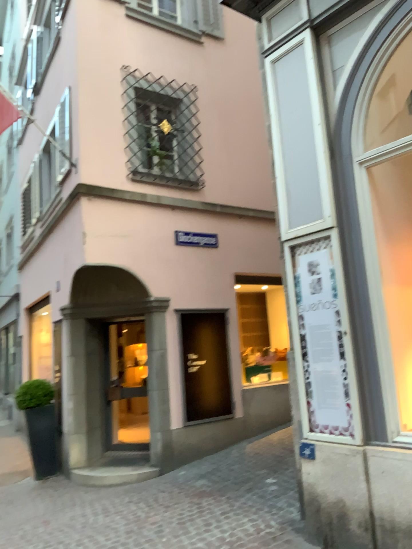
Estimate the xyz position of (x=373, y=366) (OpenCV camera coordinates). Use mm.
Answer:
(1195, 697, 3270)

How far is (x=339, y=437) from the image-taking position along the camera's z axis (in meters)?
3.38

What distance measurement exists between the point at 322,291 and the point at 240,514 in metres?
2.15

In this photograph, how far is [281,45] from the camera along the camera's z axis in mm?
4031

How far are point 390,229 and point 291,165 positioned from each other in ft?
3.16

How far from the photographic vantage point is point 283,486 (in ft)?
15.3

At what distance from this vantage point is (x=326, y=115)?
145 inches

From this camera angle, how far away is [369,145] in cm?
368

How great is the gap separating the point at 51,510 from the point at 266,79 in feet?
15.7

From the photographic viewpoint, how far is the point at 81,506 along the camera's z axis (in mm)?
4832

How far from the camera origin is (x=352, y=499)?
3.22 meters

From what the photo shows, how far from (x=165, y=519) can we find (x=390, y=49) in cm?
434

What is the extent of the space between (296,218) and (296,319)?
83 centimetres

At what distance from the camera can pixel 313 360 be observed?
3623 millimetres

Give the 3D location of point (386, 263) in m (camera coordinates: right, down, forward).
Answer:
(1.34, -0.04, 3.42)

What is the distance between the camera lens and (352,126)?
354 centimetres

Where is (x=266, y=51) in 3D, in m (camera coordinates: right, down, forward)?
(0.56, -1.98, 4.20)

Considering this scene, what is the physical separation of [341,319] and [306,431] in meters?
0.94
